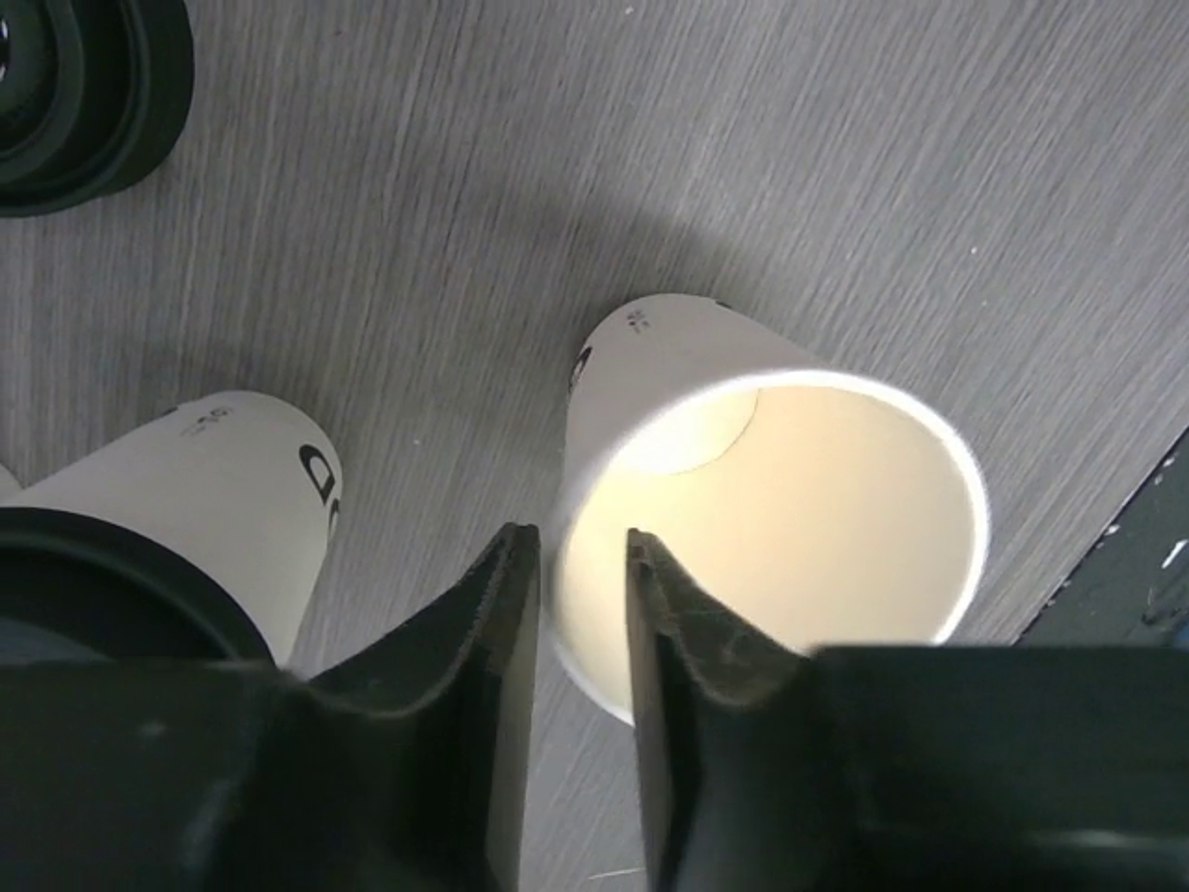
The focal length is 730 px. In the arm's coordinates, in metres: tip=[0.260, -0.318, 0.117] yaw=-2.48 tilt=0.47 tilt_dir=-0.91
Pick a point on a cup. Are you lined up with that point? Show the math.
Cup: pixel (820, 500)
Going straight down, the gripper lands at: (579, 539)
Offset right in the image ≈ 0.065 m
Offset up in the image ≈ -0.015 m, after correcting for the viewing angle (in raw pixels, the point is above the landing spot)
Image right, in the arm's axes = (cos(yaw), sin(yaw)) = (cos(-2.48), sin(-2.48)) = (-0.789, -0.614)
Image up, in the arm's axes = (-sin(yaw), cos(yaw)) = (0.614, -0.789)
Move = offset right × image right + offset up × image up = 0.065 × (-0.789, -0.614) + (-0.015) × (0.614, -0.789) = (-0.060, -0.028) m
Target = tip + move = (0.260, -0.318) + (-0.060, -0.028) = (0.200, -0.346) m
Length of the move = √((-0.060)² + (-0.028)²) = 0.066 m
Lined up (within 0.02 m)? 0.066 ≥ 0.02, so no
